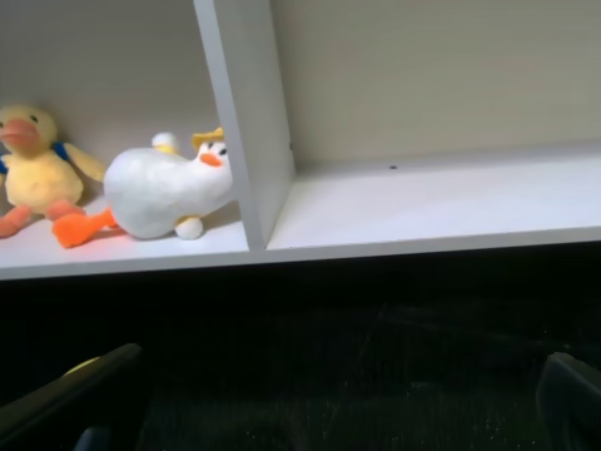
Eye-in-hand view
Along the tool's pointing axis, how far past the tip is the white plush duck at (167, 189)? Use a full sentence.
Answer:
Counting only the direction the gripper points, the white plush duck at (167, 189) is ahead of the jaw tips by 22.4 centimetres.
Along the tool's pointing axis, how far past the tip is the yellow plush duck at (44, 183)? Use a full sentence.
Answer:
Counting only the direction the gripper points, the yellow plush duck at (44, 183) is ahead of the jaw tips by 29.2 centimetres.
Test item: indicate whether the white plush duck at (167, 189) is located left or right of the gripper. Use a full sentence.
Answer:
In this image, the white plush duck at (167, 189) sits on the gripper's left.
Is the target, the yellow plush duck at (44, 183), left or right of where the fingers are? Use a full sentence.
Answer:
To bring the tool in line with the yellow plush duck at (44, 183), nudge it left.
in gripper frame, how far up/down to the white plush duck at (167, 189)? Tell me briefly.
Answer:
The gripper should go 5.2 centimetres down.
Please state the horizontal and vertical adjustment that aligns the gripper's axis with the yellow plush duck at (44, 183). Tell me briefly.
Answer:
You'd move 29.9 centimetres to the left and 7.5 centimetres down.
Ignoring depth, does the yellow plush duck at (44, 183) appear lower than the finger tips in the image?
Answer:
No.
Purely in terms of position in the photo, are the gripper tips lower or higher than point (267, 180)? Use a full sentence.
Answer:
The gripper tips are lower in the photo.
